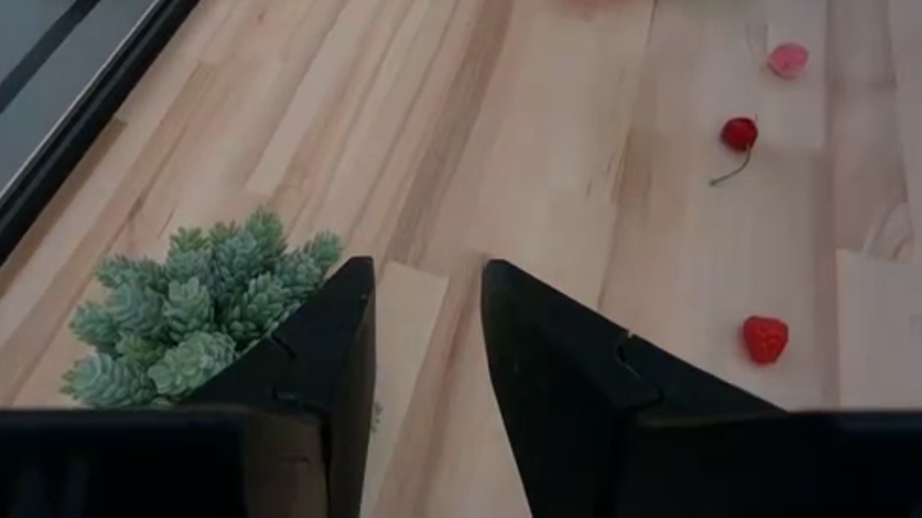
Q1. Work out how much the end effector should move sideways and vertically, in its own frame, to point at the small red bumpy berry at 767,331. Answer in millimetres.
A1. 220 mm right, then 145 mm down

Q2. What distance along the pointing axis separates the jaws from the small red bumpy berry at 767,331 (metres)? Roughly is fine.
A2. 0.21 m

